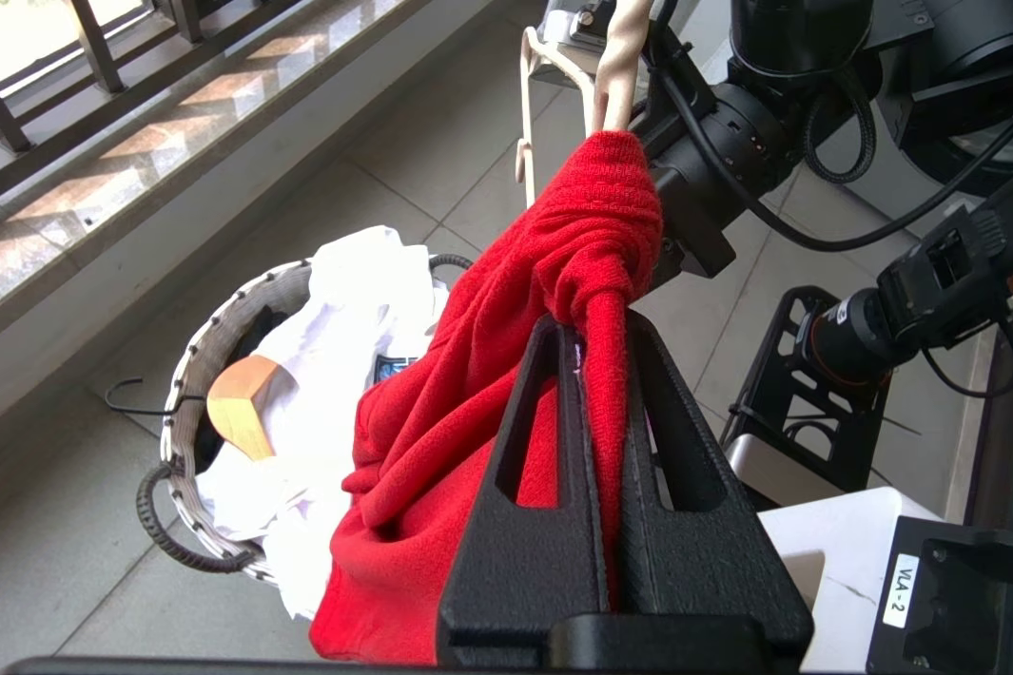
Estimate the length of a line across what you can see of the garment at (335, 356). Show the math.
Actual size ≈ 38.4 cm
Endpoints: (257, 541), (389, 229)
Apparent size = sqrt((389 - 257)^2 + (541 - 229)^2) = 339 px
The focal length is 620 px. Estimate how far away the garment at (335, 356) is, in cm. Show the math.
Distance from the camera = focal length * actual size / apparent size = 620 * 38.4 / 339 = 70.2 cm
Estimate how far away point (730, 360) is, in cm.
131.0
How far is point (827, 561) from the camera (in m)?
0.384
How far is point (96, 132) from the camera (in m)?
0.781
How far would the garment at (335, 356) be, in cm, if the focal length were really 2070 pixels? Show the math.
Distance from the camera = focal length * actual size / apparent size = 2070 * 38.4 / 339 = 234.5 cm
